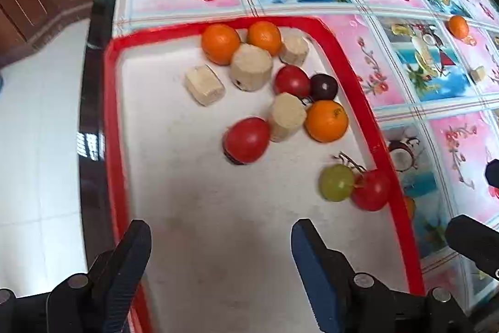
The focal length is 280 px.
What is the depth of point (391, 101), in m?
0.25
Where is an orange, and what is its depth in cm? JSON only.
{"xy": [327, 121], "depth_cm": 20.5}
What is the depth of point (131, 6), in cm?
28.1
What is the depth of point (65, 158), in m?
1.04
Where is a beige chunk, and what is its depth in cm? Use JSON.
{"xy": [202, 82], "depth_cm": 21.5}
